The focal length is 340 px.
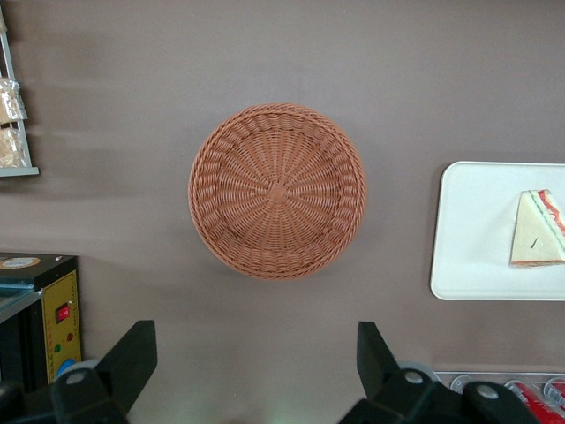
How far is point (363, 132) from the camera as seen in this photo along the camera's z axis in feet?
1.980

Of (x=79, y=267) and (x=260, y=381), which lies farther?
(x=260, y=381)

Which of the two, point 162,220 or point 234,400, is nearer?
point 162,220

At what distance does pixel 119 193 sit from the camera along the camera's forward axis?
1.999ft

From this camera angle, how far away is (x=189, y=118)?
590mm

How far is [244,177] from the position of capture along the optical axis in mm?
598

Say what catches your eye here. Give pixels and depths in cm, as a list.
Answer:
- reddish-brown wicker basket [276,189]: 60.2 cm
- cream tray [473,239]: 64.4 cm
- sandwich [538,232]: 59.4 cm

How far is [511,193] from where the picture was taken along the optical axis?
24.81 inches

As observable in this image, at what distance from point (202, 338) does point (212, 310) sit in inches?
2.46

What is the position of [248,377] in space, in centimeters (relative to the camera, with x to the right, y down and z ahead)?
(-7.3, 32.2, 68.2)

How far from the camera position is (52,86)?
573 millimetres

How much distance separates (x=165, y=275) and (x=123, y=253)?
0.284ft

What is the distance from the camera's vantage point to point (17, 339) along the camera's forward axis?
0.501 meters

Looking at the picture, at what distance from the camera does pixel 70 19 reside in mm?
556

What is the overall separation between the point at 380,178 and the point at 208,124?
0.319 meters

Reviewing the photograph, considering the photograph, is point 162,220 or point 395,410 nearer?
point 395,410

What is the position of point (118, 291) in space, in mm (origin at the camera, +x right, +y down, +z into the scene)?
(-313, 142, 642)

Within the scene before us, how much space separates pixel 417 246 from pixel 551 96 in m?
0.350
